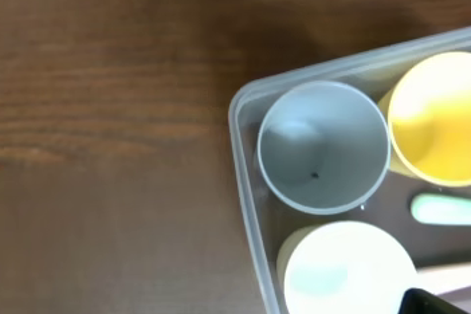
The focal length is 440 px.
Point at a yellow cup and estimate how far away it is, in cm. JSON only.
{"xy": [451, 108], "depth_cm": 27.4}
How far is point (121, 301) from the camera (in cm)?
34.0
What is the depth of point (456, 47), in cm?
25.1
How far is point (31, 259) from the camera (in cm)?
34.5
